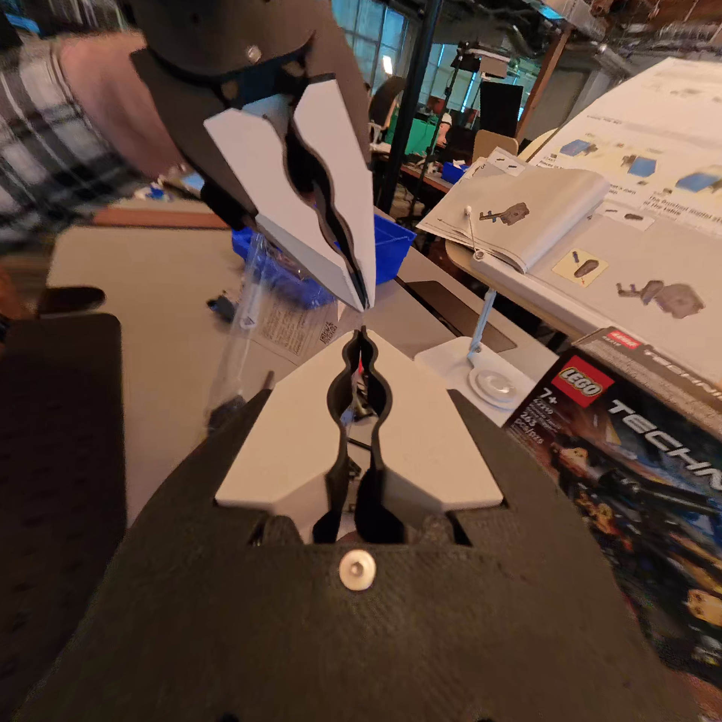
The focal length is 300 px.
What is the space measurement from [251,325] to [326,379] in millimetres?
89

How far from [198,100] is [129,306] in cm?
40.6

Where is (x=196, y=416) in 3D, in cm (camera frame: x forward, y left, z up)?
(32.8, 17.8, -6.0)

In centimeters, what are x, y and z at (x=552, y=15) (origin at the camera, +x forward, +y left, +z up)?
(481.1, -304.9, 549.1)

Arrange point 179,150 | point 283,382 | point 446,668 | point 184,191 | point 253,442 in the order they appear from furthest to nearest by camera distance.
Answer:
point 184,191, point 179,150, point 283,382, point 253,442, point 446,668

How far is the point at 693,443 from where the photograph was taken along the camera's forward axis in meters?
0.182

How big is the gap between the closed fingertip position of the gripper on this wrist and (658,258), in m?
0.342

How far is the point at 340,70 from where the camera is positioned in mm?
138

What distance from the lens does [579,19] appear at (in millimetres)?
4946

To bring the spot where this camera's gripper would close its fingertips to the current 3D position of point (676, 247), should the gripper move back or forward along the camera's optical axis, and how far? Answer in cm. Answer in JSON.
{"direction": "forward", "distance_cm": 14.6}

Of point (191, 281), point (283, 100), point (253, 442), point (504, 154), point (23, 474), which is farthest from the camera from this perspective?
point (191, 281)

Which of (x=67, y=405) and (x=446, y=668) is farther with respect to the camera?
(x=67, y=405)

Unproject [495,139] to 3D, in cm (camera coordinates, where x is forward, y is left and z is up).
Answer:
(178.3, -79.4, 130.5)

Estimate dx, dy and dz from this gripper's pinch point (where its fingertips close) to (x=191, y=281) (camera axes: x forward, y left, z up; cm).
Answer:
(35.7, 28.5, 11.9)

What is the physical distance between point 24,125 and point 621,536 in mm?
476

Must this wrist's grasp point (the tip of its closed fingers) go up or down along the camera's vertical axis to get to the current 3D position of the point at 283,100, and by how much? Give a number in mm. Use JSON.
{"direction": "up", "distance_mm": 111}

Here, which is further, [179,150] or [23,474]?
[23,474]

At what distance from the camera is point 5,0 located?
10.918 feet

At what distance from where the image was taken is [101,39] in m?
0.169

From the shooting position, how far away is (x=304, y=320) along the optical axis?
0.171 meters

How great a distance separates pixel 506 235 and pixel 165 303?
1.570 ft

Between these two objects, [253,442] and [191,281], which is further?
[191,281]

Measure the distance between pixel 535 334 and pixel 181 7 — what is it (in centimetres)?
240.6

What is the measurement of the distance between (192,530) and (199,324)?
43.6 centimetres

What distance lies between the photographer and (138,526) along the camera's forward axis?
5.9cm

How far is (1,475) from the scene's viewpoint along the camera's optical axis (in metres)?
0.233

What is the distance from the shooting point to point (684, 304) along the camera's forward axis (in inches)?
11.06
